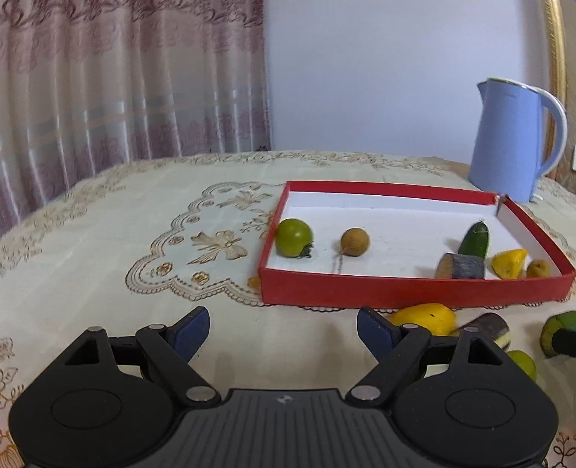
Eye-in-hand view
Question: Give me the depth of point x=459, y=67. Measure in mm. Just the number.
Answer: 871

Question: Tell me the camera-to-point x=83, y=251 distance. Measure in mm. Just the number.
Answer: 283

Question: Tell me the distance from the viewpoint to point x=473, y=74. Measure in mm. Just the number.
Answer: 858

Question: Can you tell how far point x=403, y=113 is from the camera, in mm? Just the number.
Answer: 1078

